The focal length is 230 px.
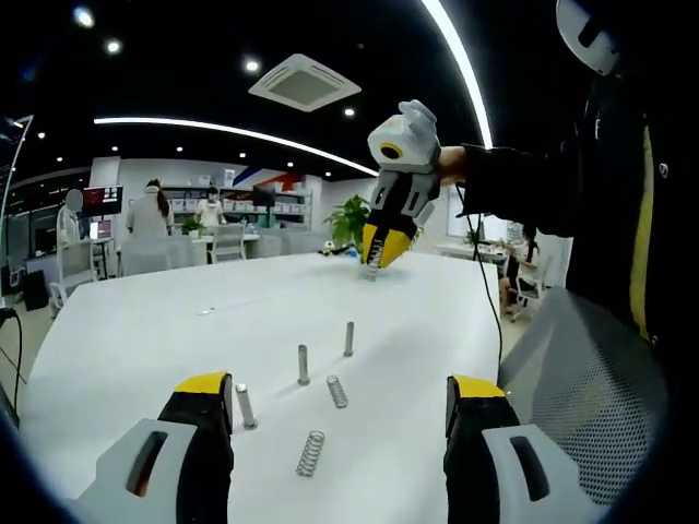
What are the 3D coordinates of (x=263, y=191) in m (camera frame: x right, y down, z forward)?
(-1.622, -1.575, 4.246)

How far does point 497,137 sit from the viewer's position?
292.8 cm

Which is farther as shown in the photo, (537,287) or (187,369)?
(537,287)

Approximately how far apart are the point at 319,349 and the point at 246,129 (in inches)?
171.46

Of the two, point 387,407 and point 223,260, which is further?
point 223,260

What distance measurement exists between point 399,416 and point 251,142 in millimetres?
5969

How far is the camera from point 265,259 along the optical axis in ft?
4.182

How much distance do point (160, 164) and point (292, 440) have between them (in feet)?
20.711

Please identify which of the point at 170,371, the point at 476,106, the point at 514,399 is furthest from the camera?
the point at 476,106

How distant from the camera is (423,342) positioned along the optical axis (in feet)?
1.350

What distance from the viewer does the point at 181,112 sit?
237.3cm

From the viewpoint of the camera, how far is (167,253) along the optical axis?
95.8 cm

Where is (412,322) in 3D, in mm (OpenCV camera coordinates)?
(155, 120, 504)

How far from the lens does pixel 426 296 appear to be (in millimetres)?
709

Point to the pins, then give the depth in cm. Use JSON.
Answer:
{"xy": [303, 364], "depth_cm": 27.5}

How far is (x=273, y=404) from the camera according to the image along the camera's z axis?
235mm

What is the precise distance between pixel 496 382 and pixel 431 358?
12.2 cm

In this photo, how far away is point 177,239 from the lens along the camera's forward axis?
3.315 ft
